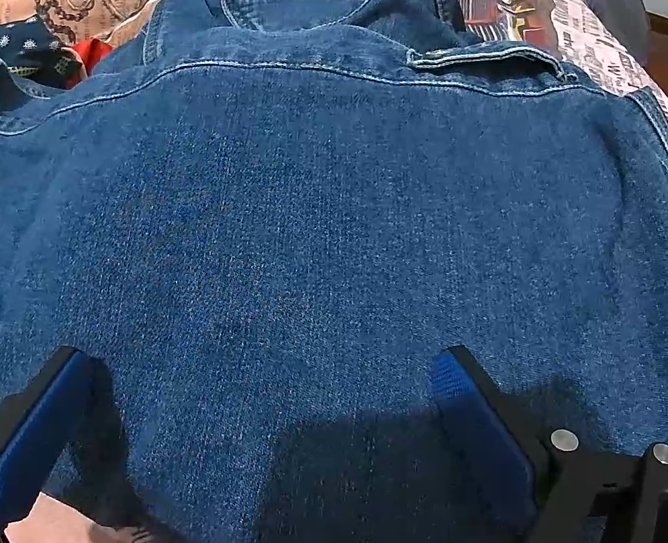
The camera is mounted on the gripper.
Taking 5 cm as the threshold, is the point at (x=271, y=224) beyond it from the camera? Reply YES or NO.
YES.

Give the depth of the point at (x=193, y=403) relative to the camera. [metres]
0.103 m.

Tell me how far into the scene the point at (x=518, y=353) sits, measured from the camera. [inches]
4.4 in.

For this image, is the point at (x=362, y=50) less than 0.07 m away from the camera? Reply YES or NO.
NO.

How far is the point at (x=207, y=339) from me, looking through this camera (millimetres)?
111 mm.

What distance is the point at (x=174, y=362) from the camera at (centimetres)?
10.8 cm.

